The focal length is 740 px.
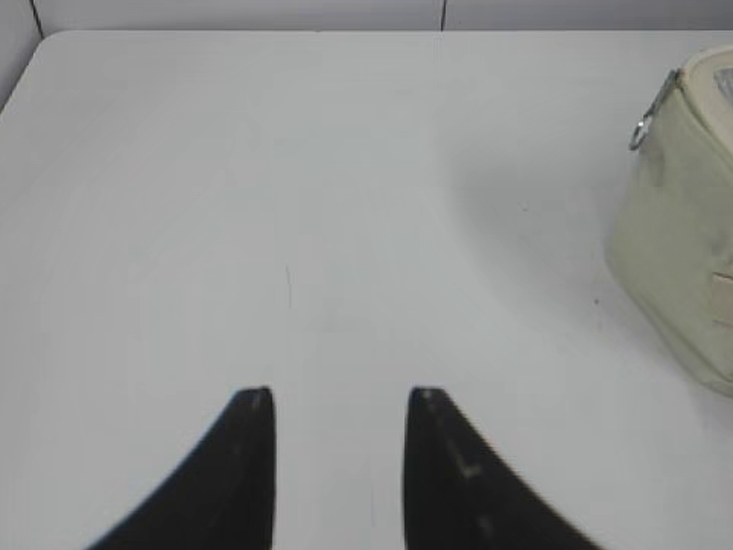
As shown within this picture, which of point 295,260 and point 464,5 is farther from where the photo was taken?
point 464,5

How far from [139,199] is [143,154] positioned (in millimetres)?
51

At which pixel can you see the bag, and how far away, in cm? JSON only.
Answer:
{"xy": [718, 260], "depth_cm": 36.7}

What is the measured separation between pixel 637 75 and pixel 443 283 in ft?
1.010

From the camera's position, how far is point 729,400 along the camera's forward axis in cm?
42.6

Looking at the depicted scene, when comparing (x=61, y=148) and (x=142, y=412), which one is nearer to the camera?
(x=142, y=412)

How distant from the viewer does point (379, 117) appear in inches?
23.18

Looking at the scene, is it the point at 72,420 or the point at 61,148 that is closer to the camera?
the point at 72,420

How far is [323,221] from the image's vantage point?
0.505 meters

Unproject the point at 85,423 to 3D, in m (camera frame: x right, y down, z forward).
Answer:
(-0.147, 0.078, 0.391)

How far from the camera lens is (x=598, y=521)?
1.229ft

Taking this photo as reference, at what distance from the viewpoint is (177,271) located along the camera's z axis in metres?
0.466

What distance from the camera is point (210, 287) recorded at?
458 millimetres

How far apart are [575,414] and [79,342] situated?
0.280m

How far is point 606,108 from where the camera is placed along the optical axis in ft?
2.004

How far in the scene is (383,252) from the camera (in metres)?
0.487

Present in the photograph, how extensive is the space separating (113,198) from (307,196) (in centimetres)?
13.5

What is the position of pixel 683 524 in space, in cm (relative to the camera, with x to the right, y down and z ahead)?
(15.2, 12.0, 37.6)
